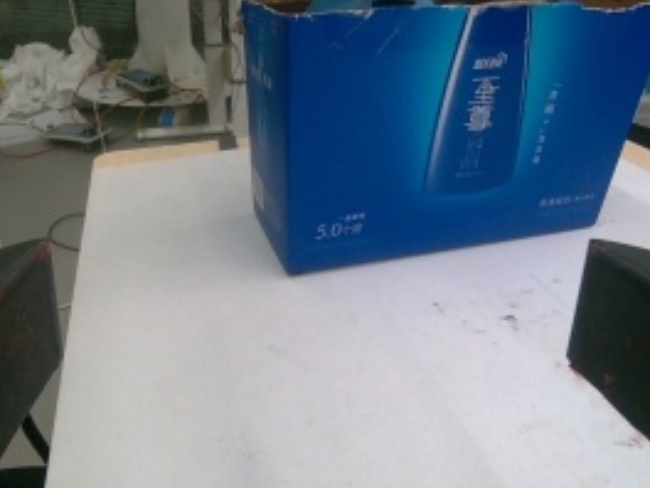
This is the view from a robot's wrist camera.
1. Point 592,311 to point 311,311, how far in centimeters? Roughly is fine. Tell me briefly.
The distance is about 29cm.
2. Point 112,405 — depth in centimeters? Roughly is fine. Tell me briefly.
The depth is 30cm.
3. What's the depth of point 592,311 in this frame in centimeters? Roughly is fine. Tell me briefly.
9cm or so.
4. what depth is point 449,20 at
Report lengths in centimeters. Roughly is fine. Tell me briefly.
Approximately 35cm.
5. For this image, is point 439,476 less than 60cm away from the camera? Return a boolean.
true
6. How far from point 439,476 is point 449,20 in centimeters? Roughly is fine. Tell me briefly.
27cm
